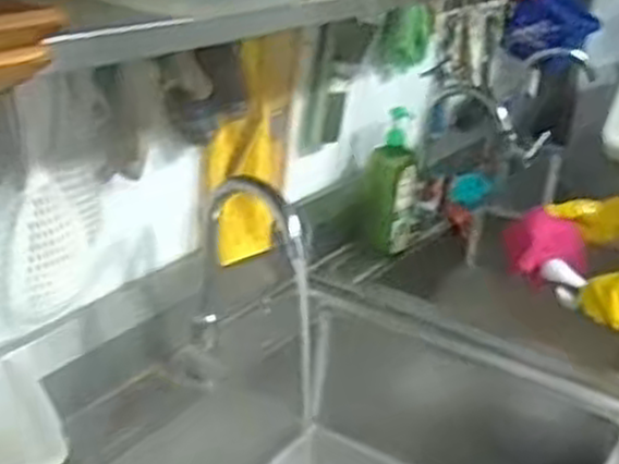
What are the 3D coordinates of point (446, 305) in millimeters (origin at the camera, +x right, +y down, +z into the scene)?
(286, 154, 1841)

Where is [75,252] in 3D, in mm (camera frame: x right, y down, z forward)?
(-268, 23, 995)

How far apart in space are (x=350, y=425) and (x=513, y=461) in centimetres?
30.4

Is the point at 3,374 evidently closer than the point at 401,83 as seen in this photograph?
Yes

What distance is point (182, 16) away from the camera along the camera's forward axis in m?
0.729

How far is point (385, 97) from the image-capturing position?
5.342ft

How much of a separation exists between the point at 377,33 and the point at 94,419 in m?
0.823

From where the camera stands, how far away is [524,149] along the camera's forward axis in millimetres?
2081

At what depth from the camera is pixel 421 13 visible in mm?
1532

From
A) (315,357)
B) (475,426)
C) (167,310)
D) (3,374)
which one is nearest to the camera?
(3,374)

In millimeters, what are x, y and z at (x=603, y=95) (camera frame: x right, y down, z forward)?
(674, -314, 2032)

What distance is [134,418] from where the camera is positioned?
111.6cm

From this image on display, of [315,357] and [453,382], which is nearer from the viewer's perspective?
[315,357]

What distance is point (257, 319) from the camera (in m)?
1.368

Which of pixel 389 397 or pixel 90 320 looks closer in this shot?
pixel 90 320

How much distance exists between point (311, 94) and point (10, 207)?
0.585 m

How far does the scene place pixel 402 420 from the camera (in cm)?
162.7

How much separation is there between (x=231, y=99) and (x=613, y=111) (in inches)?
46.33

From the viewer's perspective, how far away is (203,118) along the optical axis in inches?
44.88

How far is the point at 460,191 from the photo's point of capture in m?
1.841

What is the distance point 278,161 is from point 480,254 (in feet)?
2.094

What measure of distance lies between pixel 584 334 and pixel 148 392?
3.103ft

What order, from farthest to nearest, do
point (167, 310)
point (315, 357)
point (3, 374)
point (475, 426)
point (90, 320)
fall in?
point (475, 426)
point (315, 357)
point (167, 310)
point (90, 320)
point (3, 374)
